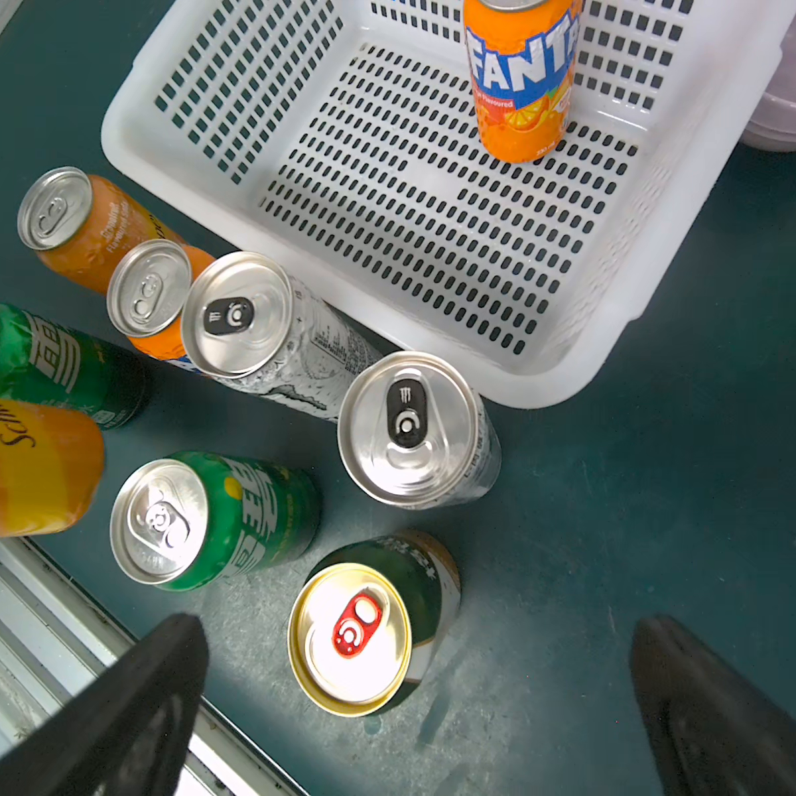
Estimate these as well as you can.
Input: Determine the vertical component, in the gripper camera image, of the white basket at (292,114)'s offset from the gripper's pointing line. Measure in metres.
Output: Approximately 0.114 m up.
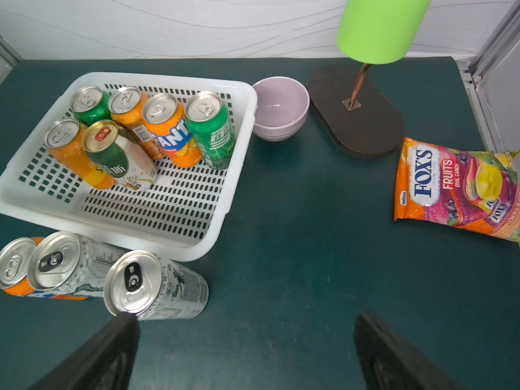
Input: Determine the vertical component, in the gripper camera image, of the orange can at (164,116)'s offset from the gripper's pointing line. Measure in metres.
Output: Approximately 0.039 m up.
